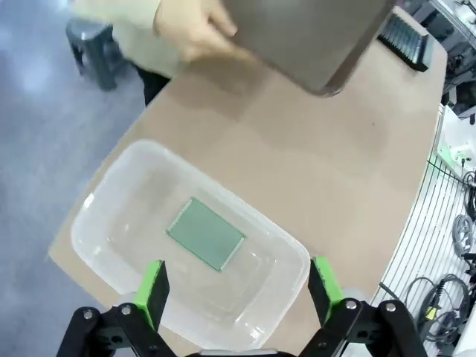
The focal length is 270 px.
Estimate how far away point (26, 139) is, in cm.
119.9
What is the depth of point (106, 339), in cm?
8.8
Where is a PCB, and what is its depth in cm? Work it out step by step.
Location: (206, 233)
Edge pixels: (179, 215), (233, 254)
Apparent span = sqrt((233 - 179)**2 + (254 - 215)**2) = 67 px
Actual span ~ 11.6 cm
Distance from the camera = focal length * actual span / apparent span = 270 * 11.6 / 67 = 46.7 cm
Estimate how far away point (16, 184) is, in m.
1.15
